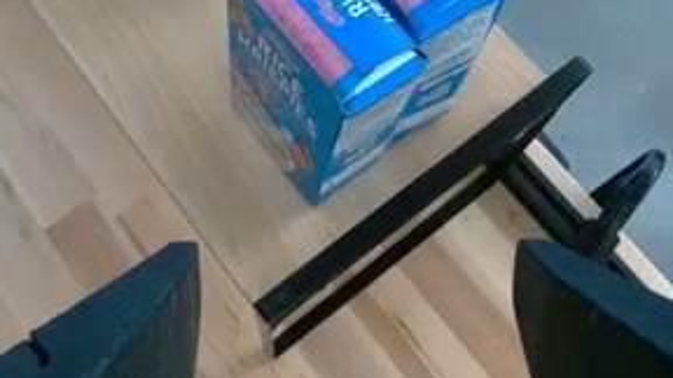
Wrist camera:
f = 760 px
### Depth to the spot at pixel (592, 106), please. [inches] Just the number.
59.8

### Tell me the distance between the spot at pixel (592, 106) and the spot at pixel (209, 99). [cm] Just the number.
127.0

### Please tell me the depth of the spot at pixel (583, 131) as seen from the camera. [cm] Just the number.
150.1

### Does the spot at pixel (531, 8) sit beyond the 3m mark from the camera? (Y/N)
N

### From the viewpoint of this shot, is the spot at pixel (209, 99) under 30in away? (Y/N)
Y

